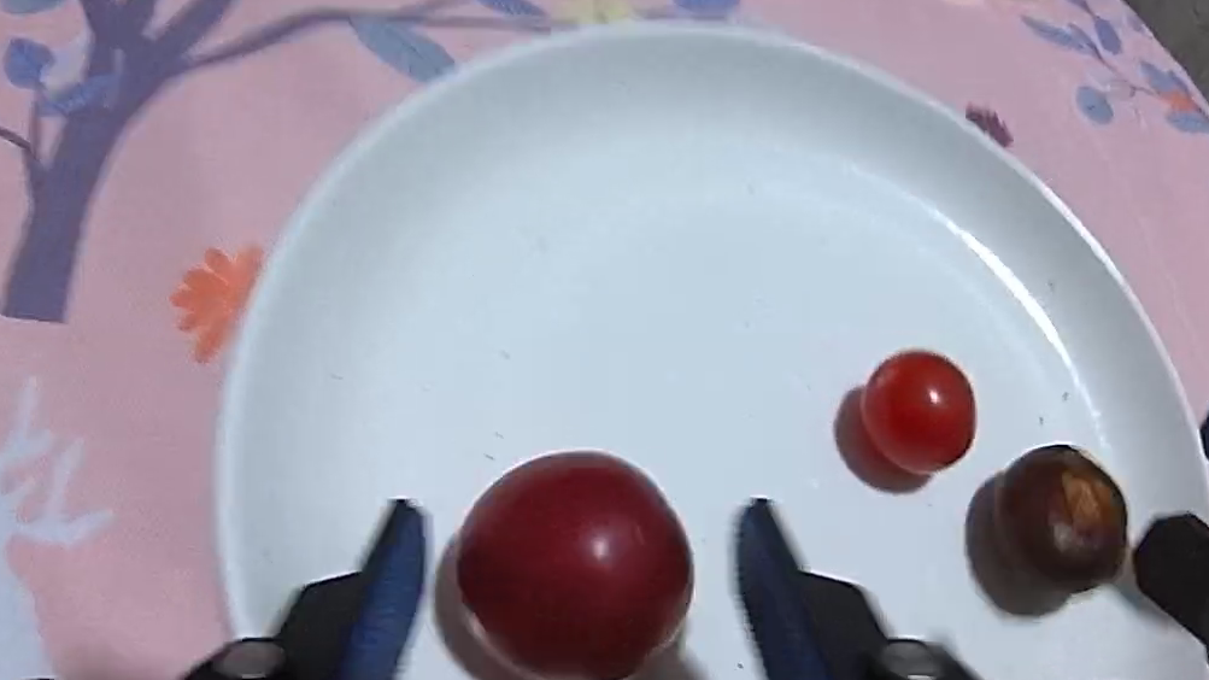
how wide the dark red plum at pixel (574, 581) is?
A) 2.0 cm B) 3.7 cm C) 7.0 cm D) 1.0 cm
B
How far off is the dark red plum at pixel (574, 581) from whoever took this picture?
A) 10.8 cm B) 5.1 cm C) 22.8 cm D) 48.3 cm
A
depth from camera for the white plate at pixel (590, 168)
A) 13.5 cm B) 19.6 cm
B
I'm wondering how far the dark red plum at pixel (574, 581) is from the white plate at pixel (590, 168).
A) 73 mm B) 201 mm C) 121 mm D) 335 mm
C
